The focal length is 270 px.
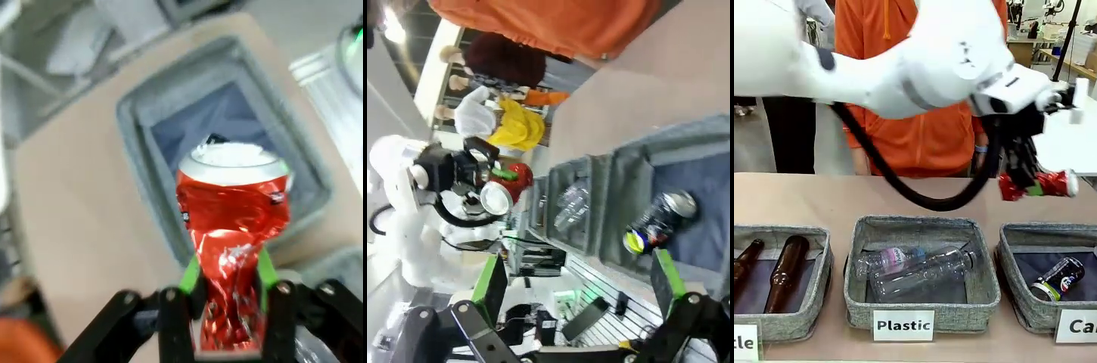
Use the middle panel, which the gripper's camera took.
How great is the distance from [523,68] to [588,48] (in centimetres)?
151.4

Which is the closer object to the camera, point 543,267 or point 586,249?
point 586,249

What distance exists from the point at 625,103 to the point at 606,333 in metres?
0.710

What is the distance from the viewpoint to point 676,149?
0.410 m

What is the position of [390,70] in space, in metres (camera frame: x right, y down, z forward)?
(-2.050, -1.423, 2.912)

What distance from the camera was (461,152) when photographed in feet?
1.481

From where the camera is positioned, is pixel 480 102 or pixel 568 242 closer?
pixel 568 242

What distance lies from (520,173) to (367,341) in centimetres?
357.1

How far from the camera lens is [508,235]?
2564 mm

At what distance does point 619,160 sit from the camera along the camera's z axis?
49.1 cm

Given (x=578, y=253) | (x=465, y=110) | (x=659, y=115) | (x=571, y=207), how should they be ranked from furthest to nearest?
(x=465, y=110), (x=571, y=207), (x=578, y=253), (x=659, y=115)

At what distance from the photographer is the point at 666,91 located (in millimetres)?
477

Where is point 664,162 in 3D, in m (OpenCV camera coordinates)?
(0.198, -0.034, 0.442)

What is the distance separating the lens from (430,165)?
1.395 feet

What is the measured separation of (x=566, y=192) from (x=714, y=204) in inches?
18.65

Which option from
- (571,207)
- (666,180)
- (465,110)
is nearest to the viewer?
(666,180)

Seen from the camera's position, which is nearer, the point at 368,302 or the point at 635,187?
the point at 635,187

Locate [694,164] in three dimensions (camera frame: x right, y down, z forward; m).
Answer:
(0.222, -0.027, 0.376)

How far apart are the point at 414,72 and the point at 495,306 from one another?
201.96 inches

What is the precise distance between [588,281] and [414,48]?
4.814m

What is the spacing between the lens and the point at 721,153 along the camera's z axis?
0.321m

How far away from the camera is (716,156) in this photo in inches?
13.03

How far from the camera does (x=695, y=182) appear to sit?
37.0 centimetres
